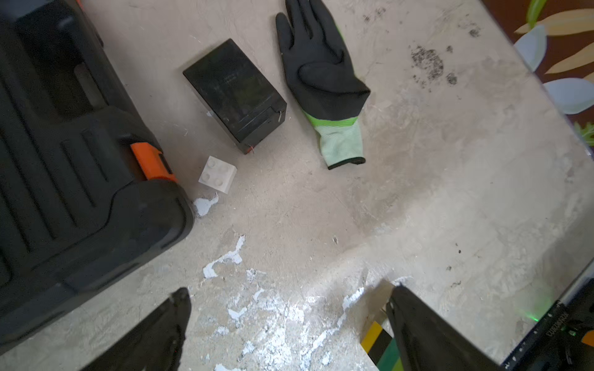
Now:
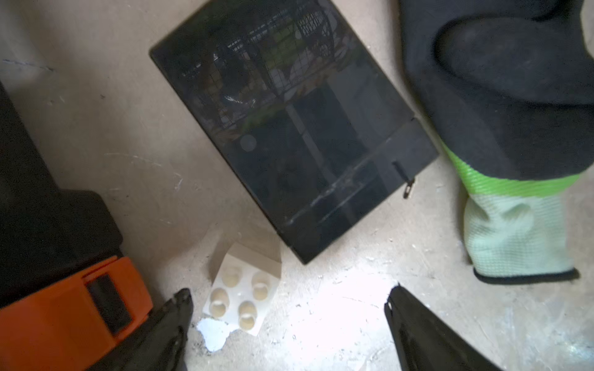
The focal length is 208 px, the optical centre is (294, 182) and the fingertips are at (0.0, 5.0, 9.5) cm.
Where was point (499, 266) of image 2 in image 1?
[333, 159]
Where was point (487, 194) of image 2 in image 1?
[320, 126]
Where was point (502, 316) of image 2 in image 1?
[347, 191]
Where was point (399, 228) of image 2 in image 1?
[293, 151]
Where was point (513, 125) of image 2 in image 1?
[327, 100]
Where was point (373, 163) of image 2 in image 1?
[263, 106]
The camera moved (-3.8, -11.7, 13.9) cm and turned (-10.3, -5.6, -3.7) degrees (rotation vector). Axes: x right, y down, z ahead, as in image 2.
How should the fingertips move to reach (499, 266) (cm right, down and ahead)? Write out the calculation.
Same point in image 1: (333, 159)
Lens distortion: small
With the camera's turn undone = (333, 159) rotated by (10.3, 5.6, 3.7) degrees = (359, 122)
Disparity in y = 122 − 266 = -144 px
Pixels from centre = 122 − 182 = -60 px
Depth = (focal length × move down − pixels from centre × move ahead) / disparity = (208 × (-11.7) − (-60) × 13.9) / (-144) = (-2433.6 − (-834)) / (-144) = -1599.6 / (-144) = 11.1 cm
Right of the camera ≈ 11.0 cm
Down from the camera ≈ 4.2 cm
From the fingertips = (right, down, depth) − fingertips = (11.0, 4.2, 11.1) − (0.0, 5.0, 9.5) = (11.0, -0.8, 1.6) cm
Is that point where the fingertips would close? no
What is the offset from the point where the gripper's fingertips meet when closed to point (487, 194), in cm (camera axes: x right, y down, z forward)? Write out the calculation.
Same point in image 1: (320, 126)
Lens distortion: small
With the camera's turn undone = (320, 126) rotated by (10.3, 5.6, 3.7) degrees = (349, 85)
Disparity in x = 349 − 487 = -138 px
Pixels from centre = 349 − 294 = 55 px
Depth = (focal length × move right − pixels from centre × move ahead) / disparity = (208 × (-3.8) − 55 × 13.9) / (-138) = (-790.4 − 764.5) / (-138) = -1554.9 / (-138) = 11.3 cm
Right of the camera = (x − centre x) × depth / focal length = (487 − 294) × 11.3 / 208 = 10.5 cm
Down from the camera = (y − centre y) × depth / focal length = (194 − 182) × 11.3 / 208 = 0.7 cm
From the fingertips = (right, down, depth) − fingertips = (10.5, 0.7, 11.3) − (0.0, 5.0, 9.5) = (10.5, -4.3, 1.8) cm
Is that point where the fingertips would close? no
